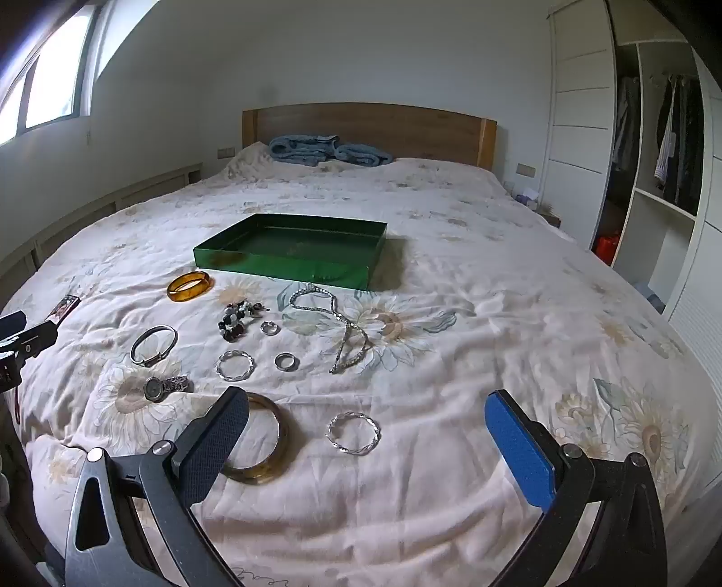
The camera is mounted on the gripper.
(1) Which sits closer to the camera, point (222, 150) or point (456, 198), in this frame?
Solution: point (456, 198)
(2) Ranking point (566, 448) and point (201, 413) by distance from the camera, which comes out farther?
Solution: point (201, 413)
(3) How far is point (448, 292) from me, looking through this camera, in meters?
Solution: ~0.380 meters
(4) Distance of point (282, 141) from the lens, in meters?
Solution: ~1.400 meters
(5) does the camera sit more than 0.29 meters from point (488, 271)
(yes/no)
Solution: yes
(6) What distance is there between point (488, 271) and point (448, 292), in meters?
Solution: ~0.124 meters
